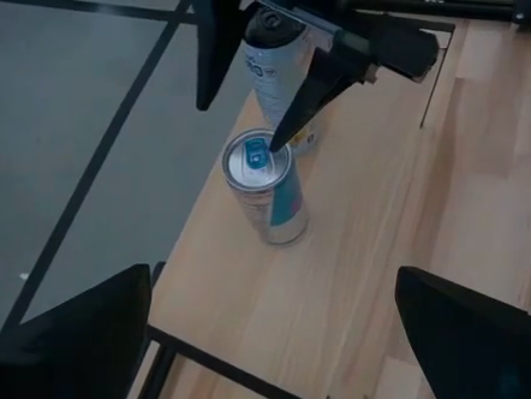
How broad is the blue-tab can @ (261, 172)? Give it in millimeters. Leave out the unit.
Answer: 49
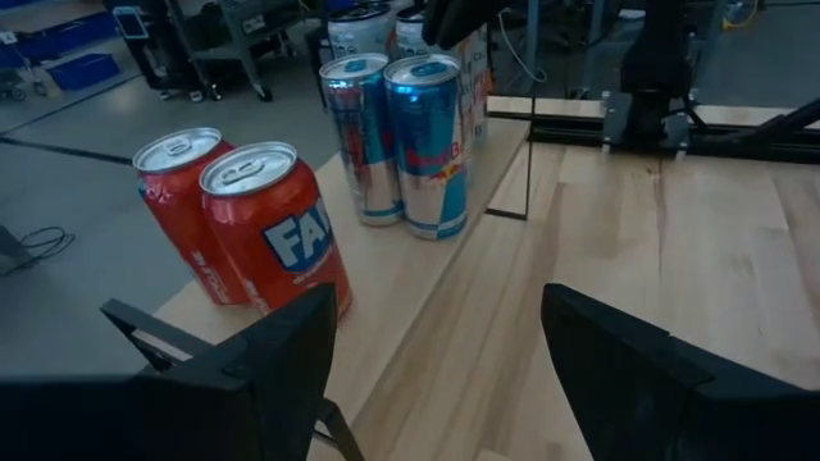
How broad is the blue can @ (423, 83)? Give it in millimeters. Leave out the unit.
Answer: 49
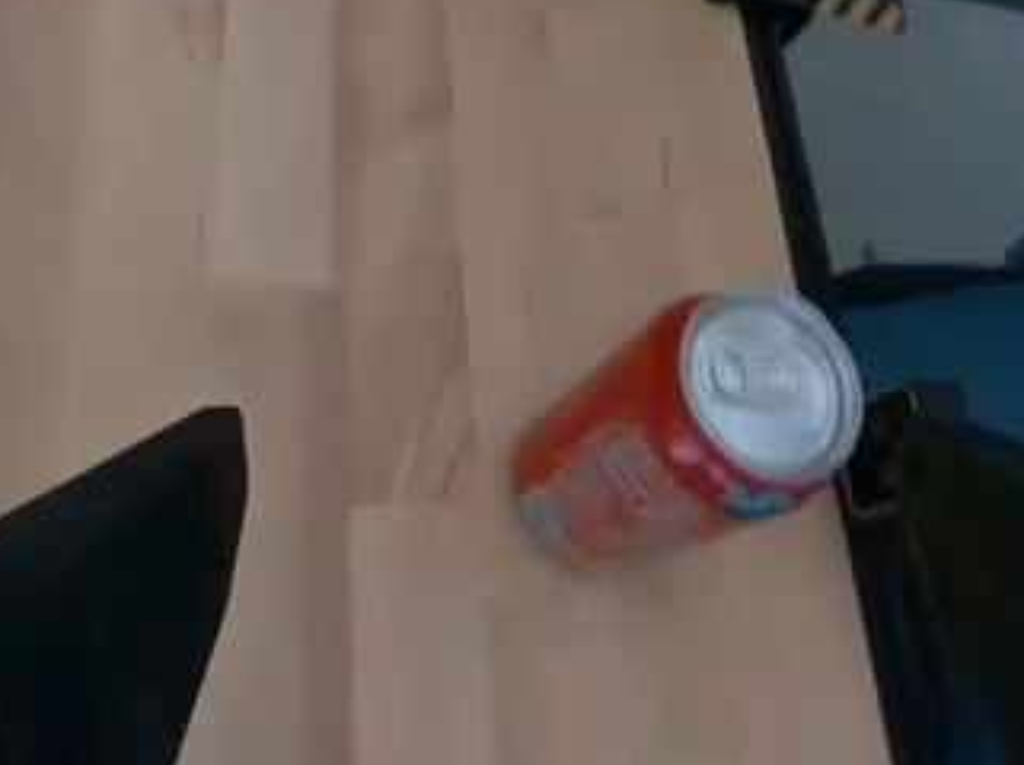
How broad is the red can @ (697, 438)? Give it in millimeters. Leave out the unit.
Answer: 58
